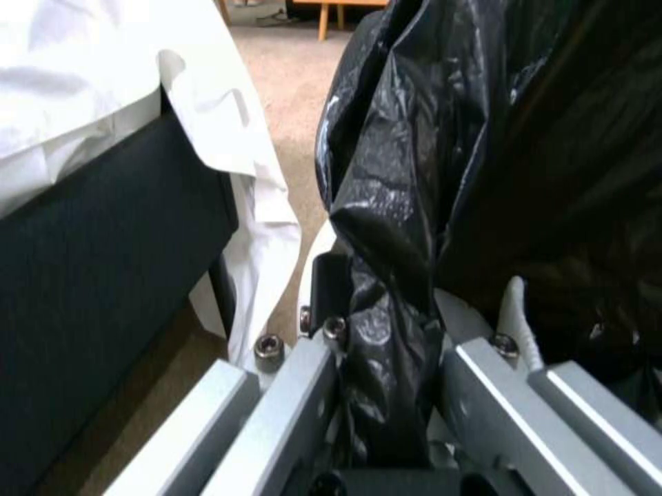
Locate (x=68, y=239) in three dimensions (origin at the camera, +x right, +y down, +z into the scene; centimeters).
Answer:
(-20.2, -0.5, 25.6)

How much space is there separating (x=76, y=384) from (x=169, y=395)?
248mm

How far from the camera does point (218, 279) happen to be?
0.46m

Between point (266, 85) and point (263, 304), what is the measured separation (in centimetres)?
101.5

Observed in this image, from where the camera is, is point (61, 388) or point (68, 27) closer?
point (68, 27)

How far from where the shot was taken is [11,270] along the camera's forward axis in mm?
228

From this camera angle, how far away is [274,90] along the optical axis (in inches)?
50.36

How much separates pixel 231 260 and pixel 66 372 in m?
0.22

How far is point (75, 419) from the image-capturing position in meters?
0.29

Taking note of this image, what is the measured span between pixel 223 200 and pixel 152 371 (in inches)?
11.28

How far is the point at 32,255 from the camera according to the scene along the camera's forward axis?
0.24 metres

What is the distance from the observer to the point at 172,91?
271 mm

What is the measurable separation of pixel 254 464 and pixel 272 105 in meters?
1.21

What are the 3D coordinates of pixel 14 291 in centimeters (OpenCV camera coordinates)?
(-22.1, 2.3, 23.2)

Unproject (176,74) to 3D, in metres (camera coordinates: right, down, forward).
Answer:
(-0.123, -0.104, 0.267)

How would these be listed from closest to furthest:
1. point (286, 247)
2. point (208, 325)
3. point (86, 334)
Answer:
1. point (86, 334)
2. point (286, 247)
3. point (208, 325)

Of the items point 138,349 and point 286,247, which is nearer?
point 138,349

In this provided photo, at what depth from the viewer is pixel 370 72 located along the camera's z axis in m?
0.11

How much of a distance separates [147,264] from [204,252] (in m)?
0.07

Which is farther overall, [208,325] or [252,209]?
[208,325]

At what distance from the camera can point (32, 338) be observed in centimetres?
24.8

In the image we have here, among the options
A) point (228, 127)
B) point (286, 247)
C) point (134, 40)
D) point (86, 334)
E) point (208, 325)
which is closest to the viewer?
point (134, 40)

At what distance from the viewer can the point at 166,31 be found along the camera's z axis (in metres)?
0.25
